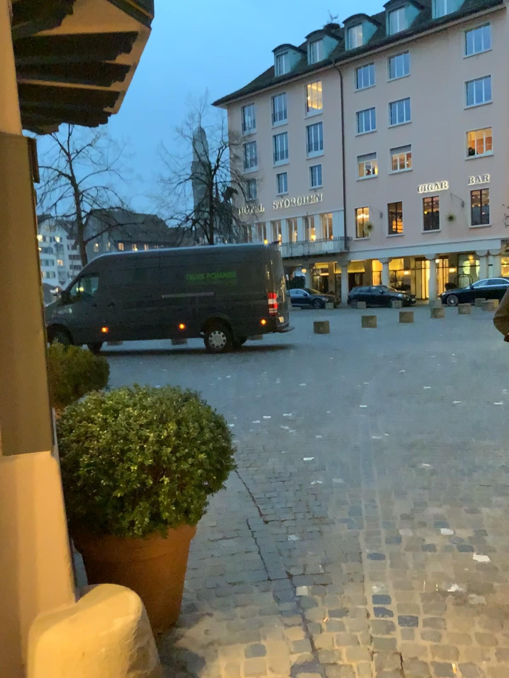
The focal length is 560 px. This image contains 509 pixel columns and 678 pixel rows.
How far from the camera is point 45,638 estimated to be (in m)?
1.68

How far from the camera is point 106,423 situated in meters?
2.20

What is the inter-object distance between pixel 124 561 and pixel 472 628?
1.42m

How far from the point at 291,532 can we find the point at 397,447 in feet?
6.07

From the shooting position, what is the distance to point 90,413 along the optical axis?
2.26 metres

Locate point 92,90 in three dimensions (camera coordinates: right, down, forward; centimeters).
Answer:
(-120, -181, 421)

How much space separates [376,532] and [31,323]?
2.36m

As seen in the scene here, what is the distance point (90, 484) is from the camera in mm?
2109

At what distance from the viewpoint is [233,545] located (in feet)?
10.5

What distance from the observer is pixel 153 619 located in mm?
2330

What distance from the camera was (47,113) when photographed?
14.4ft

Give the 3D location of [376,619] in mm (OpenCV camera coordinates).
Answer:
(518, 1215, 2373)

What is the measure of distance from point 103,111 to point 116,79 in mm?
531

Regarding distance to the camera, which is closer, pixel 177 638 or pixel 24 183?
pixel 24 183

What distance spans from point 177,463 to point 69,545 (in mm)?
479

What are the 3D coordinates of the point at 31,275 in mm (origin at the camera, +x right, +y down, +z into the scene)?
(-689, -175, 1752)

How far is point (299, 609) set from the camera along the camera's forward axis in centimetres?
248

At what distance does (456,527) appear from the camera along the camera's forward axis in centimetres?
323

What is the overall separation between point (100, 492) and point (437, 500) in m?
2.39
